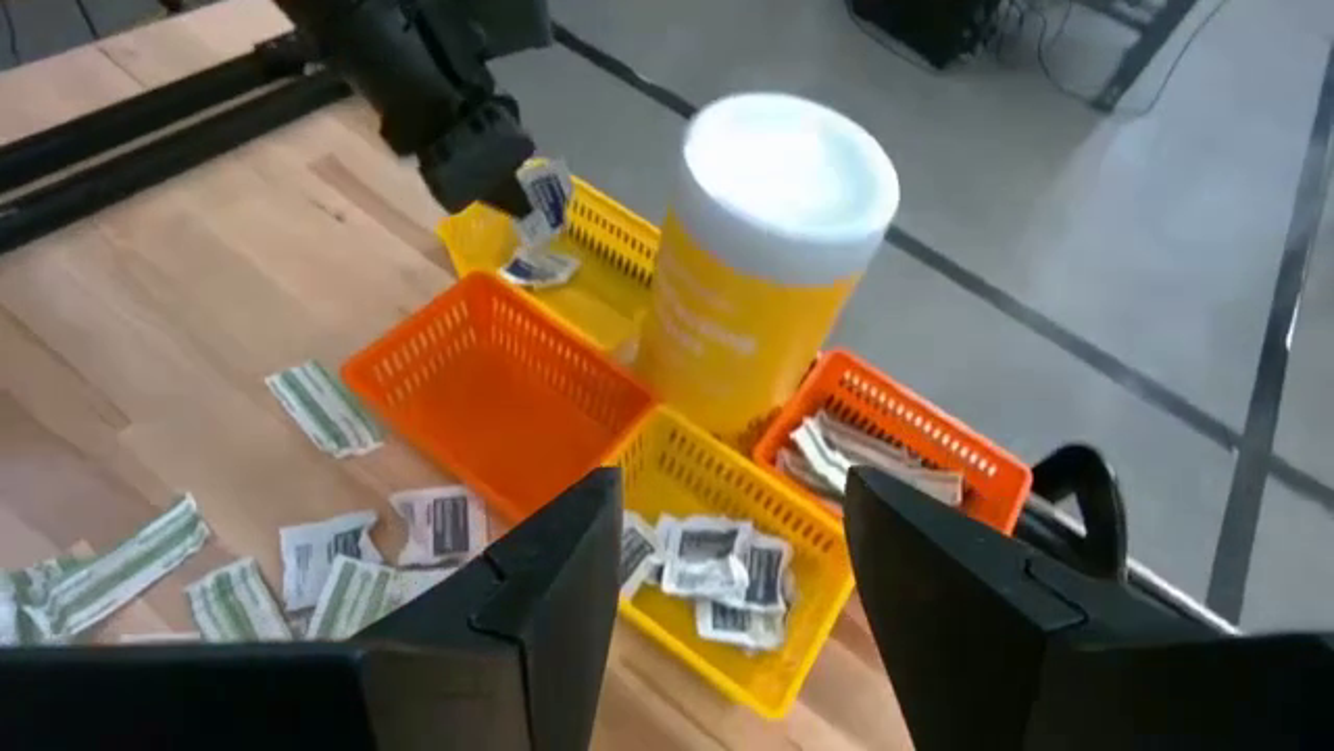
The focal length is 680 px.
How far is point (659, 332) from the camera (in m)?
0.378
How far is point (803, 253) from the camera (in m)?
0.292
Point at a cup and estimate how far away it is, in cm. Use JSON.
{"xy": [761, 249], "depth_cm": 29.2}
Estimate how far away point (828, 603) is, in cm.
36.8
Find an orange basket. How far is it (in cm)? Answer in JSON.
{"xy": [490, 386], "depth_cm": 45.9}
